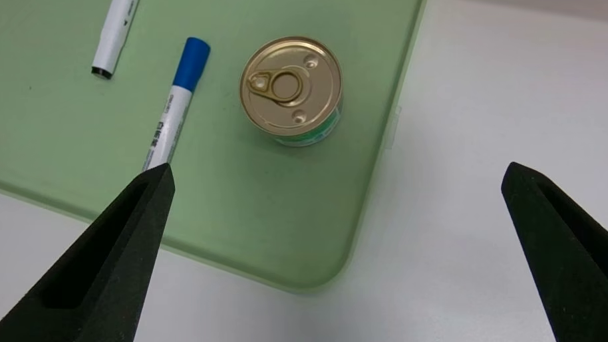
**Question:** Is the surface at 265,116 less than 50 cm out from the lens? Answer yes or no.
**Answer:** Yes.

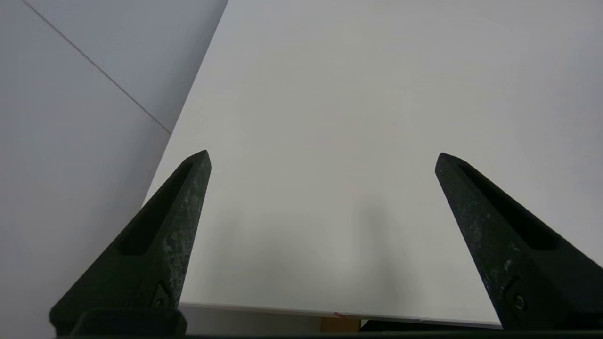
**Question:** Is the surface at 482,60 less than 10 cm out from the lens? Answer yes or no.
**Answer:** No.

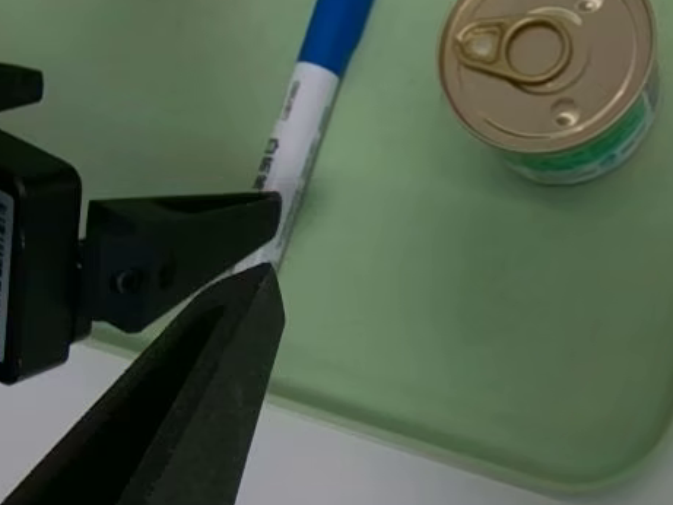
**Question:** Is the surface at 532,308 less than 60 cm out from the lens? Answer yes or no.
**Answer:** Yes.

